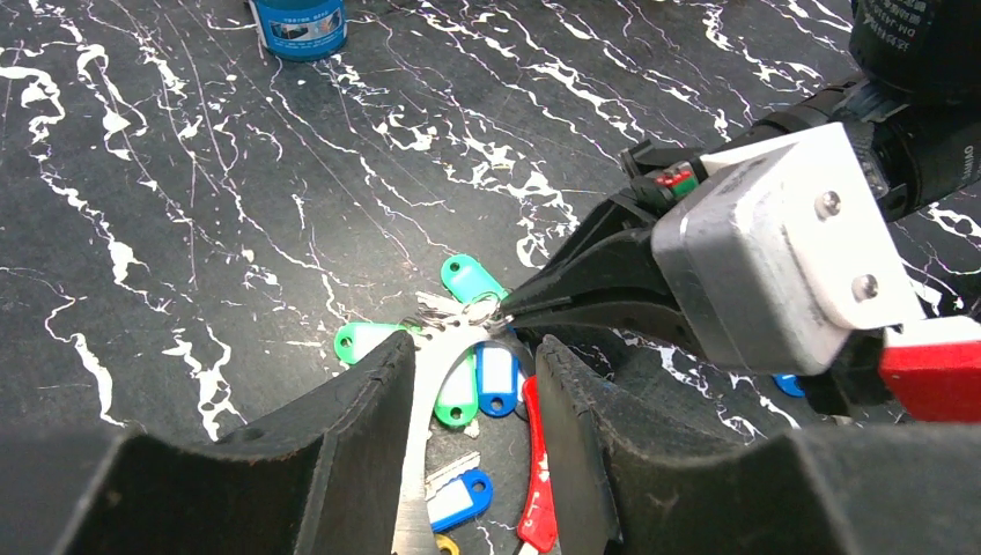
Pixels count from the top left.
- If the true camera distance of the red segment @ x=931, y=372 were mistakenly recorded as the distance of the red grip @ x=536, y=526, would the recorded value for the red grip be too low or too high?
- too low
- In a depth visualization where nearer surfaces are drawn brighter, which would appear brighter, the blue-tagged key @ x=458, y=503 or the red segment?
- the red segment
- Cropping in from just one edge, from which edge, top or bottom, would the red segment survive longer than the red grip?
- bottom
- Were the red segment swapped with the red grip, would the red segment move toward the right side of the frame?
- no
